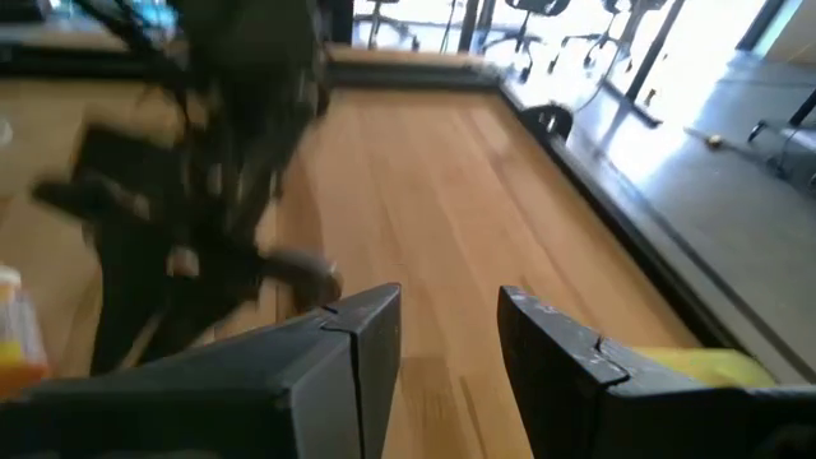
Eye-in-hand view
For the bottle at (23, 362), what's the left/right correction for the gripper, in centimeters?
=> About 25.0 centimeters to the left, I think.
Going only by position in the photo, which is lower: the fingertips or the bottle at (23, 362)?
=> In the photo, the bottle at (23, 362) appears lower than the fingertips.
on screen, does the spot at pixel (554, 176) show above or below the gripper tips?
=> In the picture, the spot at pixel (554, 176) is above the gripper tips.
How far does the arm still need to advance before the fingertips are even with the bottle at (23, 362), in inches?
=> 4.3 inches forward.
